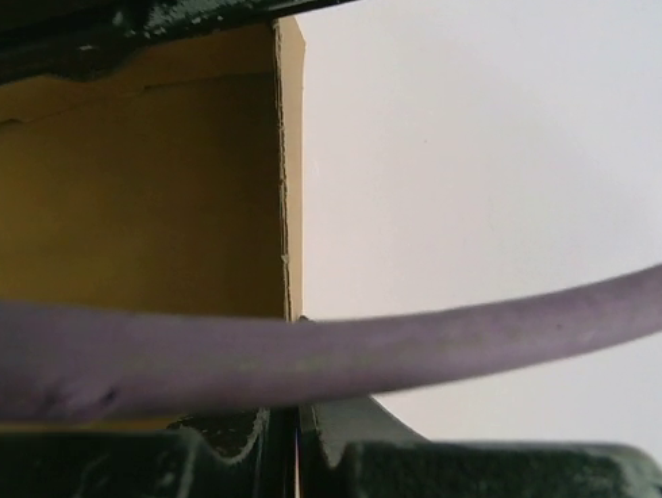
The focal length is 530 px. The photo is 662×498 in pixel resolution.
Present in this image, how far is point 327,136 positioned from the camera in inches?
21.77

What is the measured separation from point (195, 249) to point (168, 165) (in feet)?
0.108

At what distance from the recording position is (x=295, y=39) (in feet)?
0.584

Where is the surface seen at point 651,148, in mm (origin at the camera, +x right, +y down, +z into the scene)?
(284, -89, 480)

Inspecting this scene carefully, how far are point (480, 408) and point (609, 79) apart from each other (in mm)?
355

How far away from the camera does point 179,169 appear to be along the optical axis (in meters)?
0.195

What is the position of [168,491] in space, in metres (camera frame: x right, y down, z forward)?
(-0.010, 0.014, 0.031)

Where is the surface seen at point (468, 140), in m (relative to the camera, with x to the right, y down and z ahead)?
(0.131, -0.105, 0.518)

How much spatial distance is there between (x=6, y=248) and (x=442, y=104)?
414mm

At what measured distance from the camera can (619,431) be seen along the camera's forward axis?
55.7 cm

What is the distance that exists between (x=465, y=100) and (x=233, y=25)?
0.437m

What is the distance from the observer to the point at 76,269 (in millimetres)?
202

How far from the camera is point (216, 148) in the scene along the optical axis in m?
0.193

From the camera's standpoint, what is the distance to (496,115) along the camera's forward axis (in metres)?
0.506

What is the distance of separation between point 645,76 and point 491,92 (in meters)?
0.126

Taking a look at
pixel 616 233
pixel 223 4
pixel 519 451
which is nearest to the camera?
pixel 519 451

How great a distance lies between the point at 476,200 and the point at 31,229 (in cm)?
42.2

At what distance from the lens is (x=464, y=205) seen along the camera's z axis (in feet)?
1.760

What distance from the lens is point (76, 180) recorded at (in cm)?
20.0

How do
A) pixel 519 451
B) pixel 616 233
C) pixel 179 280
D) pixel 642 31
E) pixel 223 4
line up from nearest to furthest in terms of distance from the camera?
pixel 519 451 → pixel 223 4 → pixel 179 280 → pixel 642 31 → pixel 616 233

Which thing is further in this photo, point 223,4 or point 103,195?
point 103,195

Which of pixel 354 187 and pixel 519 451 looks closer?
pixel 519 451

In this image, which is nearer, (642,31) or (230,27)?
(230,27)
